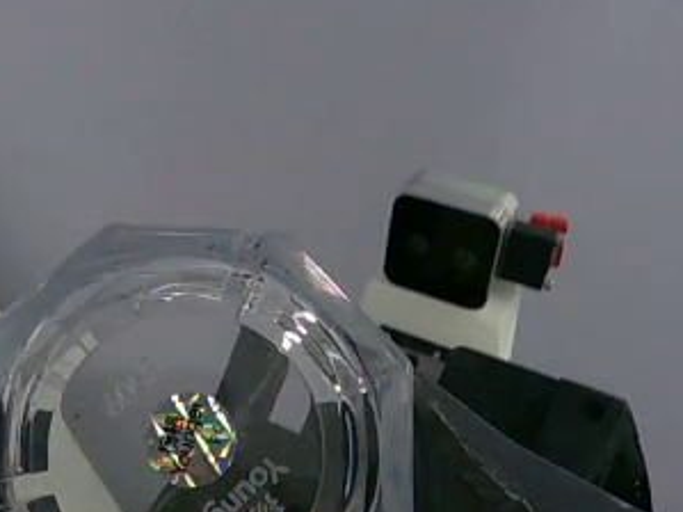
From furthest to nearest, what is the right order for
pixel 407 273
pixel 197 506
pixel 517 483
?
pixel 407 273, pixel 197 506, pixel 517 483

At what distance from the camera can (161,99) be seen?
2.408 ft

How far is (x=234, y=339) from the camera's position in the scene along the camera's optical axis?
13.4cm

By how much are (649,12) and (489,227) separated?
1.345ft

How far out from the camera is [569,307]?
0.703 metres

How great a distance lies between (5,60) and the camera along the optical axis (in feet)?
2.455

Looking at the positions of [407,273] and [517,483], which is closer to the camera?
[517,483]

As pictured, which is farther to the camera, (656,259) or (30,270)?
(30,270)

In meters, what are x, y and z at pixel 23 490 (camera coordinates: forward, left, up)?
(0.127, 0.047, -0.035)

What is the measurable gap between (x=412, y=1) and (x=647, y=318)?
29.7 centimetres

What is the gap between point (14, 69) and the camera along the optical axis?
29.43 inches

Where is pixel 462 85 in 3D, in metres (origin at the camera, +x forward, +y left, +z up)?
(0.696, -0.089, 0.128)

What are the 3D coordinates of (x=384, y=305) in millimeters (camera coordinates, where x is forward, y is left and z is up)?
(353, -16, -19)

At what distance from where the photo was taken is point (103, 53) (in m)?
0.736

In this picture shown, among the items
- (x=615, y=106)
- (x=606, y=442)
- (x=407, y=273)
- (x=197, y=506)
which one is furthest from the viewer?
(x=615, y=106)

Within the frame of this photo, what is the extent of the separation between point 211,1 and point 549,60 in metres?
0.266

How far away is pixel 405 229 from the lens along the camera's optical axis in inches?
13.44

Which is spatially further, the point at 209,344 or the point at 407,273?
the point at 407,273

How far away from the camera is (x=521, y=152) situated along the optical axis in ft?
2.281

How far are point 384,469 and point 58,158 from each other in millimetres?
678

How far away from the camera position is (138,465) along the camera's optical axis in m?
0.130

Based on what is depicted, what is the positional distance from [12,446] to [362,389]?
53 mm

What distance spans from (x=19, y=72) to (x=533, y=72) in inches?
16.66
